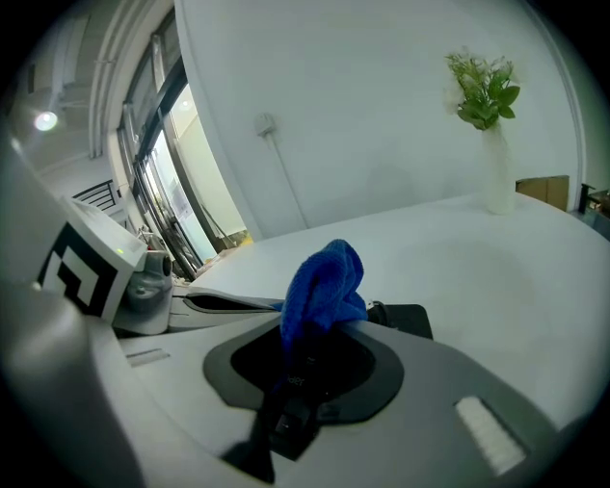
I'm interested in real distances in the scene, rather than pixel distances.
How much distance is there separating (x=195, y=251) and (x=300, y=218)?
1.975 m

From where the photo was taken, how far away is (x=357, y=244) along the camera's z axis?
11.92 inches

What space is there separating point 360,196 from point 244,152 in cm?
59.7

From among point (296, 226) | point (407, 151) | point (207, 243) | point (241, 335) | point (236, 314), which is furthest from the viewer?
point (207, 243)

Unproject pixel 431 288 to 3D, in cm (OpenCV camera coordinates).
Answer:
(14.9, 5.3, 13.6)

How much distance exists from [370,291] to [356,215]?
48.1 cm

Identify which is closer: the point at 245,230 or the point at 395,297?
the point at 395,297

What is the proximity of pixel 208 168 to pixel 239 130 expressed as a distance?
804 mm

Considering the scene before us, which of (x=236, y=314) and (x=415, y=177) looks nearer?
(x=236, y=314)

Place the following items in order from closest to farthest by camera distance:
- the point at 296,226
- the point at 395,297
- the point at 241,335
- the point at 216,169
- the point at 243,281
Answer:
the point at 241,335
the point at 395,297
the point at 243,281
the point at 296,226
the point at 216,169

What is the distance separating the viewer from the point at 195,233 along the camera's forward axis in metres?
1.626

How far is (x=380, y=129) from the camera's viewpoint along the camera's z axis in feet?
1.334

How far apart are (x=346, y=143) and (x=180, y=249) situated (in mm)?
2991

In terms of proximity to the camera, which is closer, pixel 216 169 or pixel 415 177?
pixel 415 177

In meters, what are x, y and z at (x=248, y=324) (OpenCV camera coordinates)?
(-0.034, 0.049, 0.078)

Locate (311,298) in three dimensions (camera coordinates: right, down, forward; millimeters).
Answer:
(4, 31, 80)

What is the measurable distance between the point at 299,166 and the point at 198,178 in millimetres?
1292

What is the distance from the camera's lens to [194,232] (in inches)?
63.90

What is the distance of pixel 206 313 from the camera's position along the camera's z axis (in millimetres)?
96

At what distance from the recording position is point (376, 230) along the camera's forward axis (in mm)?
327

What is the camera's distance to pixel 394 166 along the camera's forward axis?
0.453m

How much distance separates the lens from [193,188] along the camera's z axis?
1.296 meters

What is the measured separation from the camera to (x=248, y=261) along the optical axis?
1.619 ft
